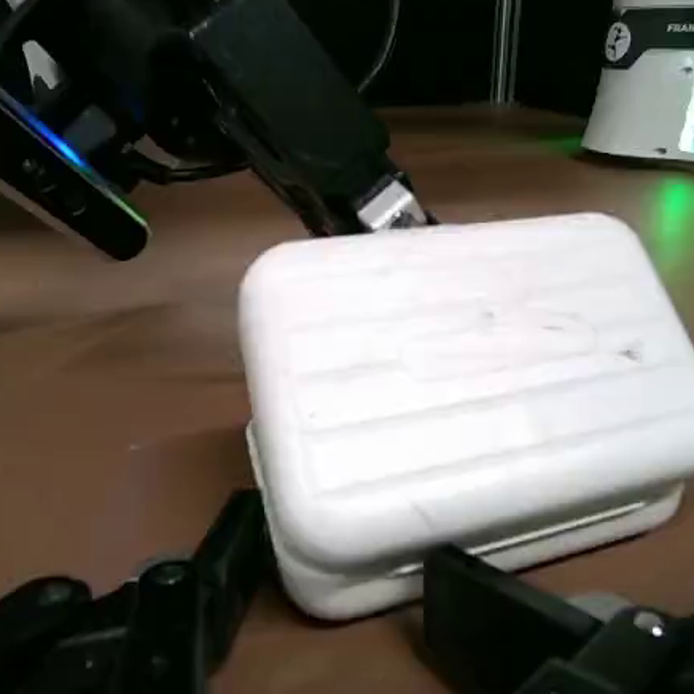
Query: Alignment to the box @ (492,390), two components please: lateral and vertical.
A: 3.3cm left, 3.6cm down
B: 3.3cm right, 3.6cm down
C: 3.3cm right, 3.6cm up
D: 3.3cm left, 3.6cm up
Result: C
